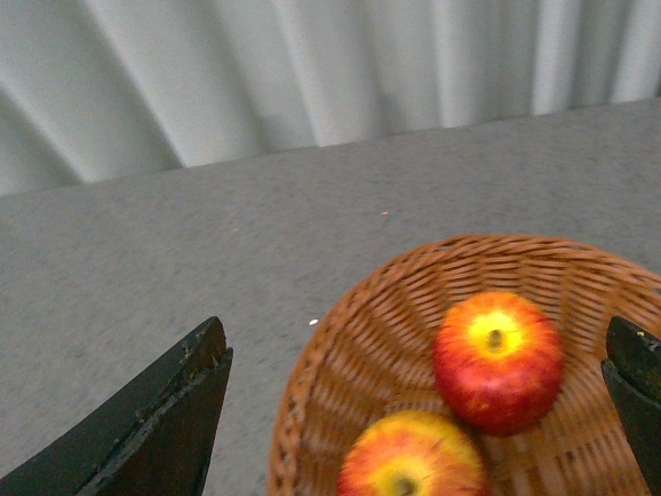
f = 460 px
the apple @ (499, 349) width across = 0.064 metres
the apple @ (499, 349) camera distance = 0.226 metres
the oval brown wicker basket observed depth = 0.281 metres
